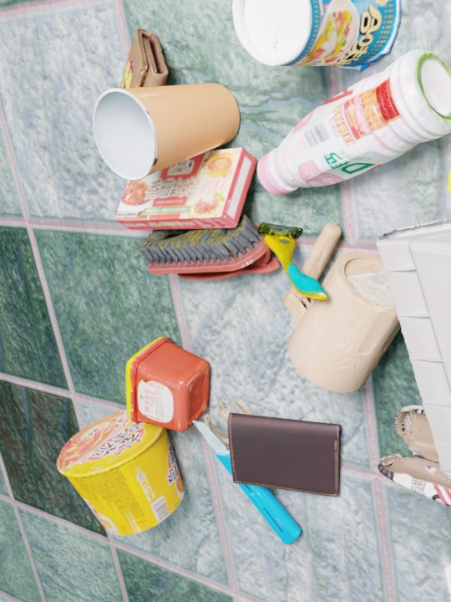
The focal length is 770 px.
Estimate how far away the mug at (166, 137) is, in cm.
70.1
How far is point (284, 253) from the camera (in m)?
0.67
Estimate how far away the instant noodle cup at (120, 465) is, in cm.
95.4
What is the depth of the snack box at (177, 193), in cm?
76.4
